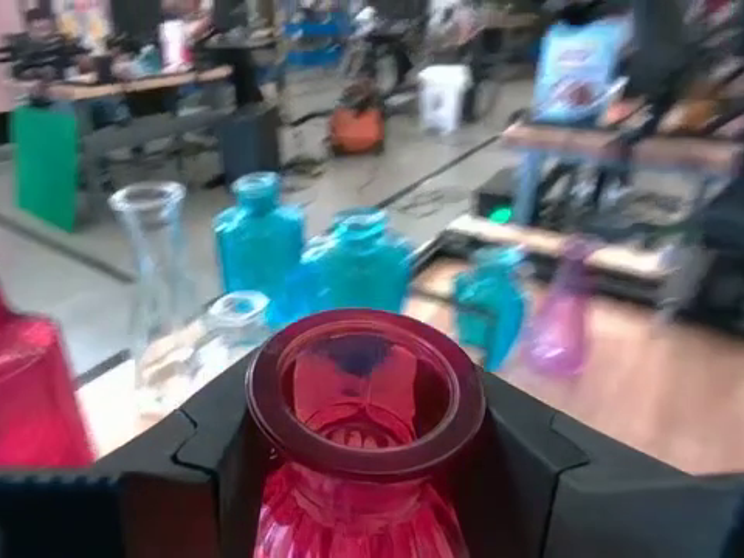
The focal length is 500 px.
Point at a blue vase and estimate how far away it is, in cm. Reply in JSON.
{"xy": [490, 299], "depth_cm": 51.4}
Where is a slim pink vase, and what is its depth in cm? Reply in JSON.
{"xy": [555, 343], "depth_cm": 53.3}
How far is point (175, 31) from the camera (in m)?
3.578
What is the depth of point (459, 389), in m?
0.083
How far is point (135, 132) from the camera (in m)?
3.422
